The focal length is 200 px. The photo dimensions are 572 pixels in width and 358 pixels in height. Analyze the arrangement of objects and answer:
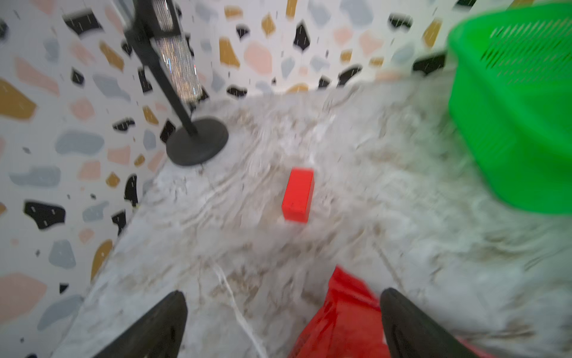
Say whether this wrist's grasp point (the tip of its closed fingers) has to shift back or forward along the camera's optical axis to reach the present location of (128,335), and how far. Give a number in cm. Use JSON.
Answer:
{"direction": "back", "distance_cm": 2.7}

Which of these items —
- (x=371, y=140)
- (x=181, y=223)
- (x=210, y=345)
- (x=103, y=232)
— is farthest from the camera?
(x=103, y=232)

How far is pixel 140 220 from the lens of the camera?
271 mm

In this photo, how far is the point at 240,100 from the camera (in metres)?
0.41

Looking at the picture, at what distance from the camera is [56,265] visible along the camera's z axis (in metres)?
0.26

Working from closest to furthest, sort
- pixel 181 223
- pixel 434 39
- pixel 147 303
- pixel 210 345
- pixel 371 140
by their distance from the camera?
pixel 210 345 < pixel 147 303 < pixel 181 223 < pixel 371 140 < pixel 434 39

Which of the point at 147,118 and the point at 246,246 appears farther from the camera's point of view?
the point at 147,118

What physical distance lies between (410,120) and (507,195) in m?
0.14

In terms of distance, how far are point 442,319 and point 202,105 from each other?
1.566 ft

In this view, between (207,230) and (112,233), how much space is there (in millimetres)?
195

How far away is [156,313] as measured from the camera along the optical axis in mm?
78

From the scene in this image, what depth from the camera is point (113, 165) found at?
32.7cm

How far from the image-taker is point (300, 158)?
0.29 meters

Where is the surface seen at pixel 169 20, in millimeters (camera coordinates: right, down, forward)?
(-134, -185, 238)

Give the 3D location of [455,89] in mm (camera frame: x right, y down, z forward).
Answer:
(232, -121, 269)

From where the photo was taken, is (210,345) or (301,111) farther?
(301,111)

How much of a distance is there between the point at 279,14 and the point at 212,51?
144 millimetres

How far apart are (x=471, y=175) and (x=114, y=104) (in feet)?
1.70

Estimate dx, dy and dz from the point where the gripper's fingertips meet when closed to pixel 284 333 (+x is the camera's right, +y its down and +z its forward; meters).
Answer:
(0.001, 0.069, 0.079)

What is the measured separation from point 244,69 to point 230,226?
31.8 cm

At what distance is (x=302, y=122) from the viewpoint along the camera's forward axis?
0.34 meters

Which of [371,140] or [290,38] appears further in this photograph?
[290,38]

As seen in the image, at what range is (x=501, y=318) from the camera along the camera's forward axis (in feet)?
0.51

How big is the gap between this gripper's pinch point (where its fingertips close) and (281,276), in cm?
11.2

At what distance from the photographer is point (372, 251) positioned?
0.20m

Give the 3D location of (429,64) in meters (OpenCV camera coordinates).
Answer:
(0.276, -0.213, 0.377)

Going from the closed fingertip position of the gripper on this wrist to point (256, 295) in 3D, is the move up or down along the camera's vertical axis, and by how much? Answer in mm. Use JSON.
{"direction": "down", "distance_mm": 49}
